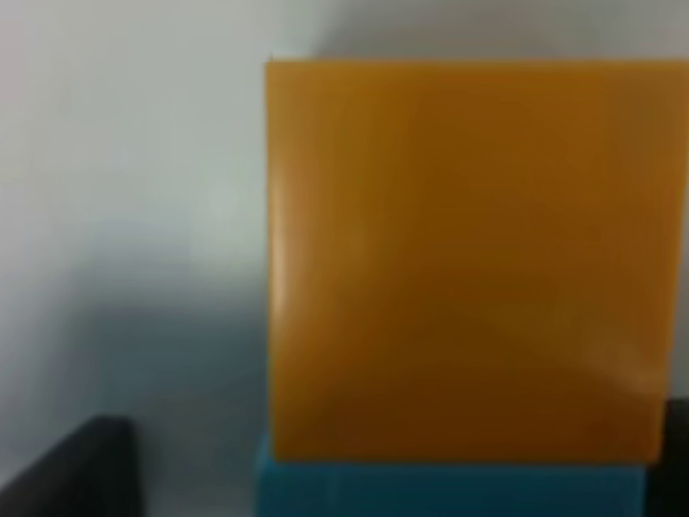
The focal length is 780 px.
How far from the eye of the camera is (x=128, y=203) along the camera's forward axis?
5.32 inches

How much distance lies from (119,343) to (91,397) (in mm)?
11

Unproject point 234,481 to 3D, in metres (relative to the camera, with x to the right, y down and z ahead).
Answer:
(-0.019, 0.040, 0.139)

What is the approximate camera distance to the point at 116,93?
0.132 m

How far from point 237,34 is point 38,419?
0.075 metres

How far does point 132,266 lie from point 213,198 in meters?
0.018

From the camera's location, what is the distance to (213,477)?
0.139m

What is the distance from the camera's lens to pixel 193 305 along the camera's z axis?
136 mm

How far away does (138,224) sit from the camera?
136 mm

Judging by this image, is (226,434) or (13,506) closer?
(13,506)

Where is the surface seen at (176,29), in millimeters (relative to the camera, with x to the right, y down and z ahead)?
(-28, -38, 131)

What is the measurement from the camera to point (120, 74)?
0.132m

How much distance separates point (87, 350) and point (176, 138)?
0.040m

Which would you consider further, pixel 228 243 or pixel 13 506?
pixel 228 243

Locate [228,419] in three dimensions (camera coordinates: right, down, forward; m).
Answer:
(-0.020, 0.028, 0.138)

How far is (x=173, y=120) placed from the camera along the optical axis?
0.439ft

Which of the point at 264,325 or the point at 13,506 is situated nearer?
the point at 13,506

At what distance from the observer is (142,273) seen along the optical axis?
13.6 cm

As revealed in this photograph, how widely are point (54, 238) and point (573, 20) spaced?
9.4 centimetres

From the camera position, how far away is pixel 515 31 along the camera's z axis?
0.420 feet

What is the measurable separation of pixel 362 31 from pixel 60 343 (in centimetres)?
7.4
